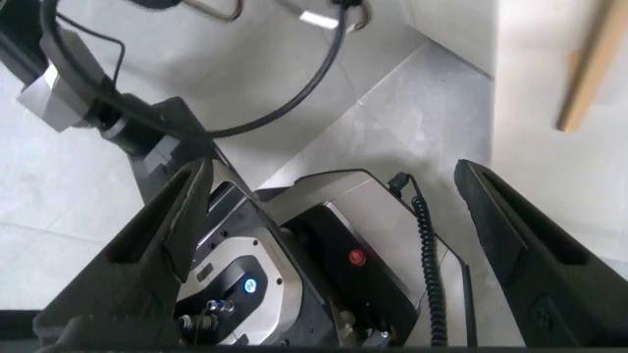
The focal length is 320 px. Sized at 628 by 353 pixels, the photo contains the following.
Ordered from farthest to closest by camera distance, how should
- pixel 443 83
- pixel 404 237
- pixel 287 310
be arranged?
pixel 443 83 > pixel 404 237 > pixel 287 310

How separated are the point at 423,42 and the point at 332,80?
284mm

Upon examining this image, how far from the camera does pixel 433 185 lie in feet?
2.642

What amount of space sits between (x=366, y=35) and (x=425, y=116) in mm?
262

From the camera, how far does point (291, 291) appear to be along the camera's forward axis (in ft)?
1.314

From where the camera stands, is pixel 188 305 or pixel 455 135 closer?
pixel 188 305

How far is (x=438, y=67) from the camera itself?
894 mm

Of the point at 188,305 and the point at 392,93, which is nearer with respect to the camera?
the point at 188,305

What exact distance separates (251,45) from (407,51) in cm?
45.0

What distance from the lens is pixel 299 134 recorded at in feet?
3.222

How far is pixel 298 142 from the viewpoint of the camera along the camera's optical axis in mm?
1004

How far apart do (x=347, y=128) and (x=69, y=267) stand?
921mm

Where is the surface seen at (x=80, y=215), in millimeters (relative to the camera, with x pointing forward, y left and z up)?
(814, 592, -97)

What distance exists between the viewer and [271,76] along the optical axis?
2.550ft

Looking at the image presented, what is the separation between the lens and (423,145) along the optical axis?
2.790 feet

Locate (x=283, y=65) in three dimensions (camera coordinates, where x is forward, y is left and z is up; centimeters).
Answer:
(76.4, 7.4, 26.5)

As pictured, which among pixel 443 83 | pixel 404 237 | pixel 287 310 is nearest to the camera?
pixel 287 310

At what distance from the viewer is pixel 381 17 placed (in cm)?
78.4

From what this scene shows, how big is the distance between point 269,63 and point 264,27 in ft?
0.280

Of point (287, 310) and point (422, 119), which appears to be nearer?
point (287, 310)

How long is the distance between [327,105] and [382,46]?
21.4 centimetres

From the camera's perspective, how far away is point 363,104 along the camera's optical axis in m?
0.984

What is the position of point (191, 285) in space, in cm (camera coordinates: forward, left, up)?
(44.8, 17.0, -15.1)
